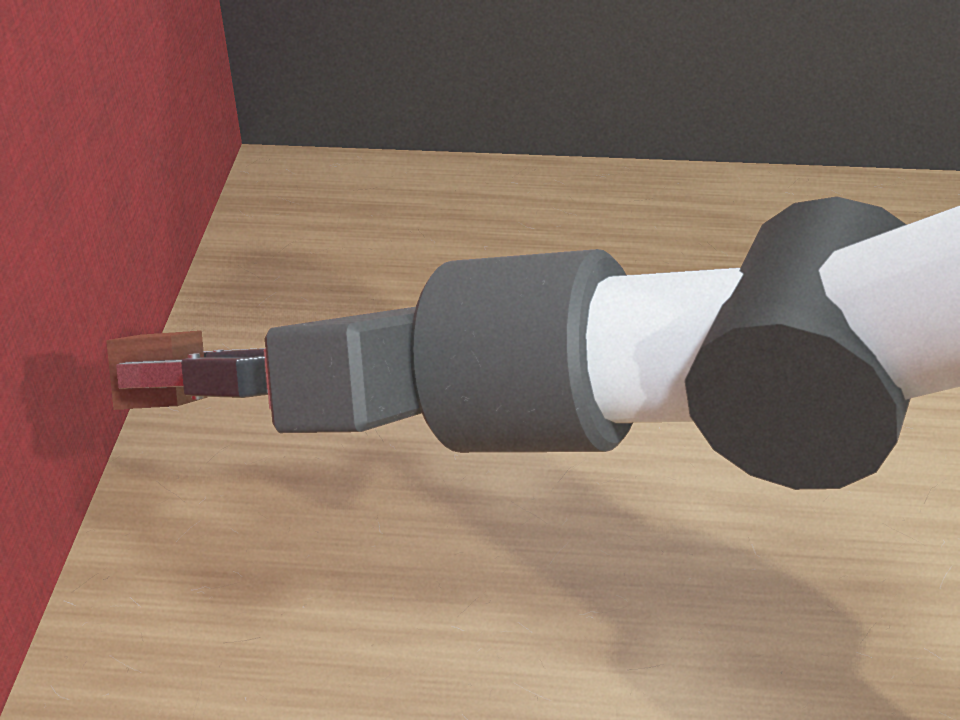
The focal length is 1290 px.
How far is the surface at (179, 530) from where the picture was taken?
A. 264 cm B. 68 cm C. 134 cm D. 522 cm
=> B. 68 cm
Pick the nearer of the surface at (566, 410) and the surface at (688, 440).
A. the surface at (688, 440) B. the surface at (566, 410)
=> B. the surface at (566, 410)
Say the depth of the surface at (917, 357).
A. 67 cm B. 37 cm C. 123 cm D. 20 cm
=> B. 37 cm
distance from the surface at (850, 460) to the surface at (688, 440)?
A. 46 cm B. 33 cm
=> B. 33 cm
